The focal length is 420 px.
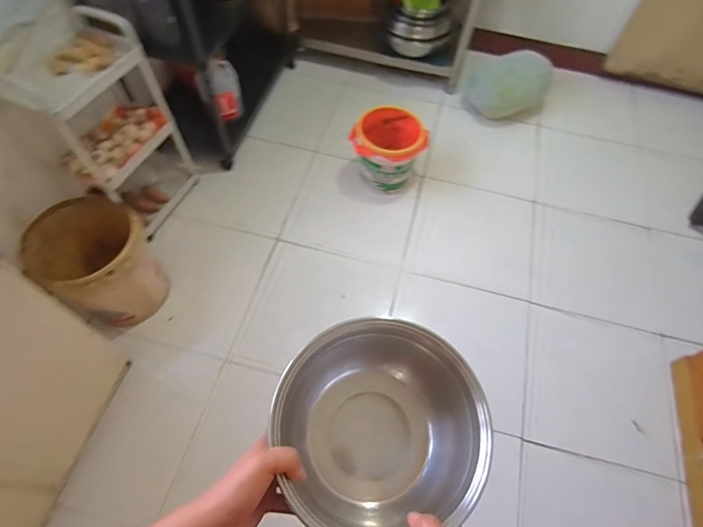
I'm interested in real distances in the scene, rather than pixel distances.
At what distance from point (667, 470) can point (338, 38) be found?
2117mm

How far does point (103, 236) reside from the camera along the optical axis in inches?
53.44

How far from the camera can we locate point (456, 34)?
69.63 inches

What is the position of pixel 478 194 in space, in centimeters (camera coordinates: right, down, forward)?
(53.3, -28.7, 173.4)

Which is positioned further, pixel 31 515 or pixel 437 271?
pixel 437 271

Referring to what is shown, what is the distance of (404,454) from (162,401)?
100.7 centimetres

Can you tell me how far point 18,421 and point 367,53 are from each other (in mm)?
1946

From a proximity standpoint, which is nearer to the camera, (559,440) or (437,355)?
(437,355)

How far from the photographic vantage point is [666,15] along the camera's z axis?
1729mm

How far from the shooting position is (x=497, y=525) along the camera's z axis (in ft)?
3.862

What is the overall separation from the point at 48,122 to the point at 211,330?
0.745m

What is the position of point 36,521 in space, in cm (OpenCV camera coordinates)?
(-73.6, 60.5, 102.7)

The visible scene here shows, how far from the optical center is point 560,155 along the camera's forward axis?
1825 millimetres

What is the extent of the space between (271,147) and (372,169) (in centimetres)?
47.5

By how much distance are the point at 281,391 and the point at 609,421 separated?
1.323 metres

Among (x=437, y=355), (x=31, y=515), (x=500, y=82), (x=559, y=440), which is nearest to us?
(x=437, y=355)

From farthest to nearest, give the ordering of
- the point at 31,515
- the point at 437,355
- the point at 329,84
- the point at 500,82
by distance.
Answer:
the point at 329,84
the point at 500,82
the point at 31,515
the point at 437,355

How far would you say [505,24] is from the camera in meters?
1.931

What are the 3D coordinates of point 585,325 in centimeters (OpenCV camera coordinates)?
(81.2, 21.4, 141.9)

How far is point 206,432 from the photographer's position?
49.99 inches

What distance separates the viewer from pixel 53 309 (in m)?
0.900

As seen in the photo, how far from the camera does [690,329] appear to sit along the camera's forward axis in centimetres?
139.0

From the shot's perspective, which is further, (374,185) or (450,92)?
(450,92)
